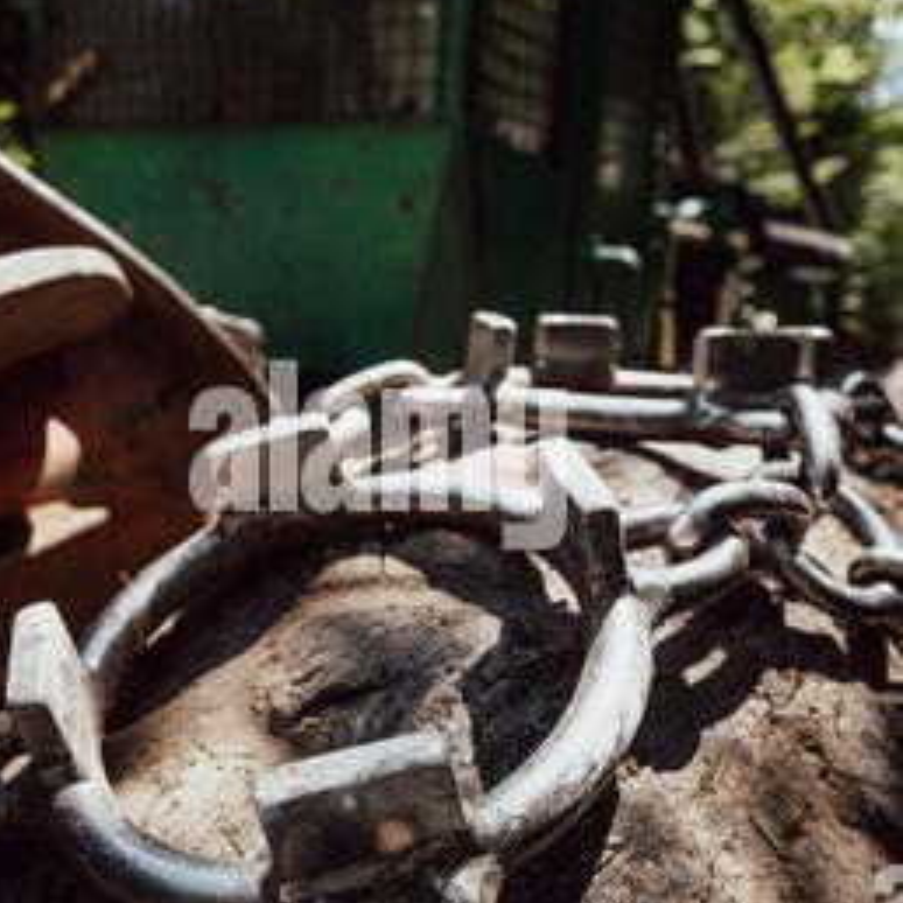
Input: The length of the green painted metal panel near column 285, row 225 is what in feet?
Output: 4.2 feet
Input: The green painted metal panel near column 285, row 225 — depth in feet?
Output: 15.5 feet
